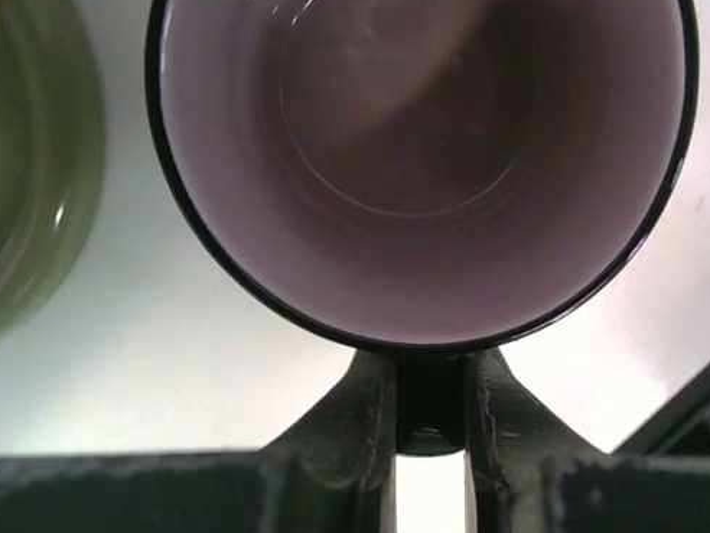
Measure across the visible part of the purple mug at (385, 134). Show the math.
True span ~ 8.9 cm
Opposite edges: (155, 134), (689, 134)
Apparent span = 689 - 155 = 534 px
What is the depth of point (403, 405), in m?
0.099
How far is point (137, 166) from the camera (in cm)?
18.0
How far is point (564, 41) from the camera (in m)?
0.132
